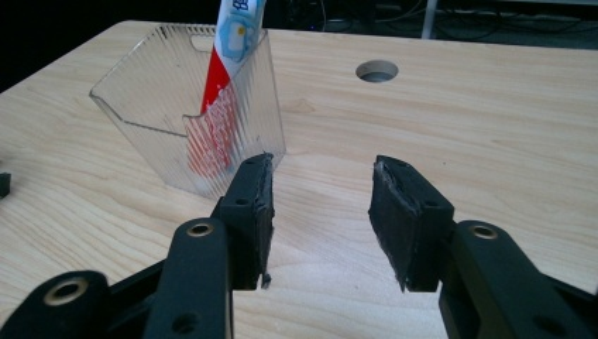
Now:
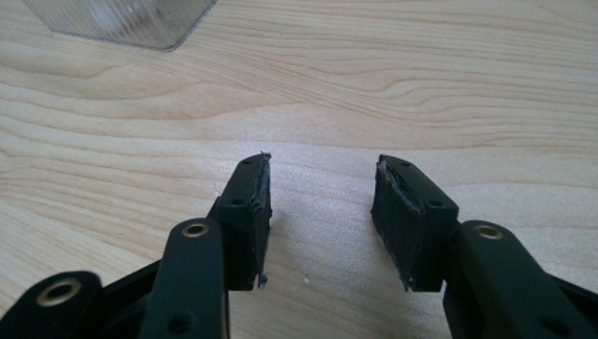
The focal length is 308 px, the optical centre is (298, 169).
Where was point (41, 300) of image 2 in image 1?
on the gripper
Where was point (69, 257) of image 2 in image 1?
out of view
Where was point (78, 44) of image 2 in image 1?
[182, 196]
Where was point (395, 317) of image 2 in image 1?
out of view
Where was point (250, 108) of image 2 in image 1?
[298, 263]
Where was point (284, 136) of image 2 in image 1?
[320, 288]
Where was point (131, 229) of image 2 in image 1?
out of view
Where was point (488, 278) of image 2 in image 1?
on the gripper
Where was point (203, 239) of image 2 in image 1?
on the gripper
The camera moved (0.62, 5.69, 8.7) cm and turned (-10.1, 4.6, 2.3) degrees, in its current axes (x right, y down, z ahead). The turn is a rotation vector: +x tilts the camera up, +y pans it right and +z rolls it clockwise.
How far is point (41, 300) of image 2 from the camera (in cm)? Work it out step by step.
Same point in image 1: it moves with the camera, so can't triangulate
Depth by eye ≈ 5.1 cm
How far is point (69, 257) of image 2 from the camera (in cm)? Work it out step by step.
Same point in image 1: out of view, so can't triangulate
Depth by eye ≈ 11.5 cm
